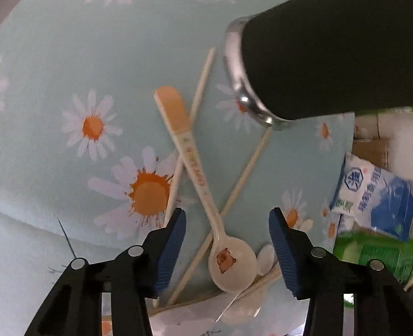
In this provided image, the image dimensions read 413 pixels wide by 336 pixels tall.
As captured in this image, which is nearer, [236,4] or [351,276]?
[351,276]

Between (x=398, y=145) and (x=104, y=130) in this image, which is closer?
(x=104, y=130)

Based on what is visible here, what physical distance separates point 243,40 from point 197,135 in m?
0.085

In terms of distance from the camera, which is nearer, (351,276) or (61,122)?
(351,276)

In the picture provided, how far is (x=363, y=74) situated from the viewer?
0.081 metres

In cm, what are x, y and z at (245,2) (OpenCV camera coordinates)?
(3.4, -16.7, 15.6)

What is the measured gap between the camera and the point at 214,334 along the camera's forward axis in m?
0.144

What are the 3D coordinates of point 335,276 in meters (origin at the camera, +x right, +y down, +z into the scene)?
(0.046, 0.041, 0.058)

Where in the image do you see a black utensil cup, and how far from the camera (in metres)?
(348, 56), 0.081 metres

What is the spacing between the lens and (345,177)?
27.5 centimetres

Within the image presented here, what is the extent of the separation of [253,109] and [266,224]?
0.333 ft

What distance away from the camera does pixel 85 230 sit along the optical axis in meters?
0.094

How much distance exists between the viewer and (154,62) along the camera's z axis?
11.3 cm

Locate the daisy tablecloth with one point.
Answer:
(62, 72)

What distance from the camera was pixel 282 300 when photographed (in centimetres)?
20.2

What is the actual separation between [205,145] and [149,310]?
122mm

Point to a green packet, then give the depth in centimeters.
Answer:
(385, 252), 22.1 centimeters

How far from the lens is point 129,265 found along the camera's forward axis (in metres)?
0.070

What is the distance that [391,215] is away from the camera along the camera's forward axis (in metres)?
0.223

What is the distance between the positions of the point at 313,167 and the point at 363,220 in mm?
162
